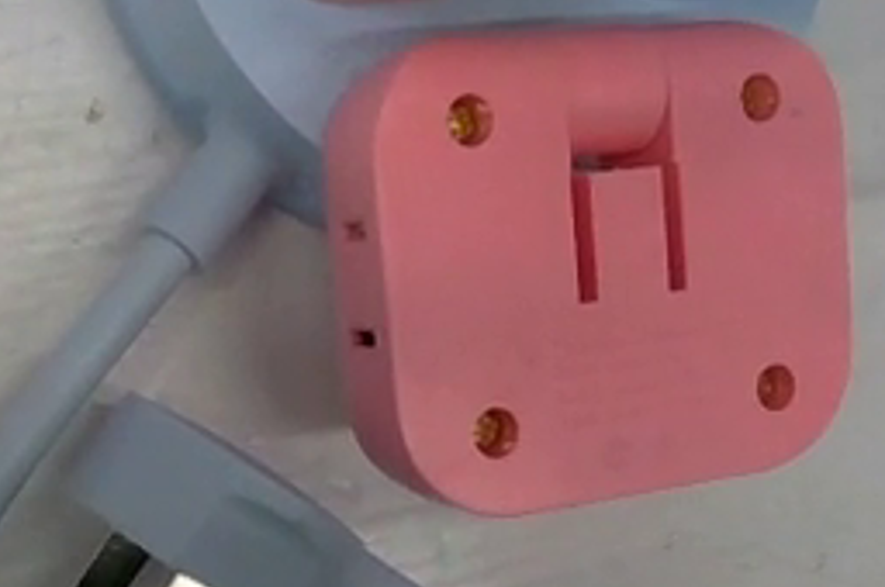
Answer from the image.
In reality, the pink plug at [585, 222] is 6 centimetres wide.
By my estimate, the pink plug at [585, 222] is 16 centimetres from the camera.
